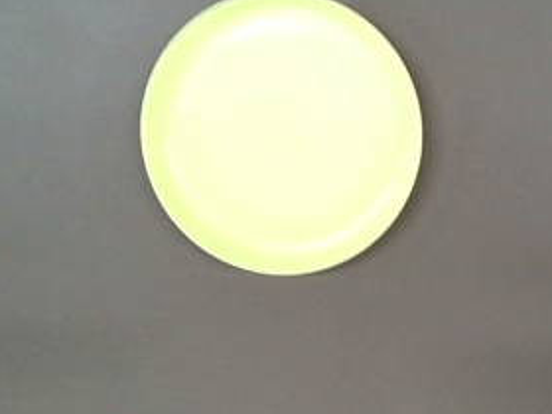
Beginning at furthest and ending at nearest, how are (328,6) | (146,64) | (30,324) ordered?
(30,324), (146,64), (328,6)

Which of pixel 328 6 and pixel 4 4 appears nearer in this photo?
pixel 328 6

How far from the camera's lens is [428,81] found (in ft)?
1.620

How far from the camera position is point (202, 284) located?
537 mm

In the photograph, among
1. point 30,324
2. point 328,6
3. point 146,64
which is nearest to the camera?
point 328,6

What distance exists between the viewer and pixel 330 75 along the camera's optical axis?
1.637 feet

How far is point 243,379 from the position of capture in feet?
1.769

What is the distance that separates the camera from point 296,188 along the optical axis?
0.513m

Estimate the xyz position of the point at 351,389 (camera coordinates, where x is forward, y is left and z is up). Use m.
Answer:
(0.526, -0.053, -0.127)

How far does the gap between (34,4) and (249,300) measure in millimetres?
245

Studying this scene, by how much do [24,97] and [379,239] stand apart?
0.852 feet

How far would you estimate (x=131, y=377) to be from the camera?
0.554 meters

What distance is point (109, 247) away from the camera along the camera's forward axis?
545 mm

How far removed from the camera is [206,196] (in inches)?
20.53

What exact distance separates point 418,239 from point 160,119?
0.188 meters

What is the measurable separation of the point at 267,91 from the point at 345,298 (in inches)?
5.86

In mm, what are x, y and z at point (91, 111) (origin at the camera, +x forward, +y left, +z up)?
(534, 123, 65)

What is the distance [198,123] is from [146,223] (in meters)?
0.080

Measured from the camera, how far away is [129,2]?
519mm

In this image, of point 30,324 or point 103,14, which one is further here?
point 30,324

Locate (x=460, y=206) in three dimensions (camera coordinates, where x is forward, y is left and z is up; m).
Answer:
(0.499, -0.123, 0.001)

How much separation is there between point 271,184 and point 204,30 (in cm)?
10.8
